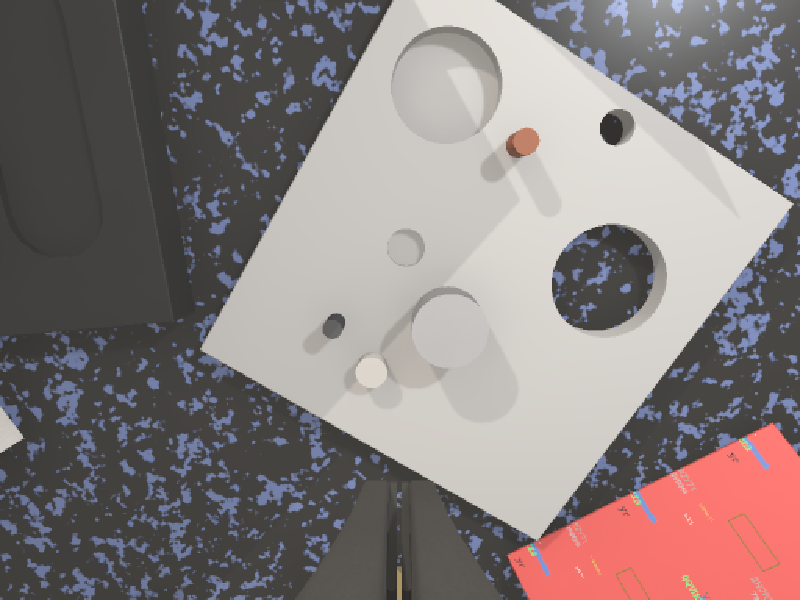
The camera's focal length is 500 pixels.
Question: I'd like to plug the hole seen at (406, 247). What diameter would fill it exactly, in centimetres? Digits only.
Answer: 1.6

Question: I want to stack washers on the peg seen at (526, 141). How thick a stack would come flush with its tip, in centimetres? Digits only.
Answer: 1.5

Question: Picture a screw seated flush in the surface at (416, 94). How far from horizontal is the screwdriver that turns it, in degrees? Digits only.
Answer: 90

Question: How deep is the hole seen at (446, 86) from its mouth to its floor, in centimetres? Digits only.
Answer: 0.9

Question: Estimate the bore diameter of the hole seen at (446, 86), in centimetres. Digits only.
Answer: 4.4

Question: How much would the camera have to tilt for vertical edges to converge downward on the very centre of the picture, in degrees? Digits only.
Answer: 12

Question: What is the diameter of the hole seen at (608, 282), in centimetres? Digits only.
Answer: 4.9

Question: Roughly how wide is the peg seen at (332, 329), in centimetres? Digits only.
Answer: 0.8

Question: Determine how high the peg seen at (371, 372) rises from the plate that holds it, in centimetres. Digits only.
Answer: 0.8

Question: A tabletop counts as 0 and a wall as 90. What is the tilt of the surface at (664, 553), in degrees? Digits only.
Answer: 35

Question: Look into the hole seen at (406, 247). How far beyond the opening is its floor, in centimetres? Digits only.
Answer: 0.4

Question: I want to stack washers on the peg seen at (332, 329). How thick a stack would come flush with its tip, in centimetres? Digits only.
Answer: 1.3

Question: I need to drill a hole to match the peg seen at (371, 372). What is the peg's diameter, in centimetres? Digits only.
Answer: 1.4

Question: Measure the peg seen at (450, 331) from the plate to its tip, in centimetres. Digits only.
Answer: 1.8

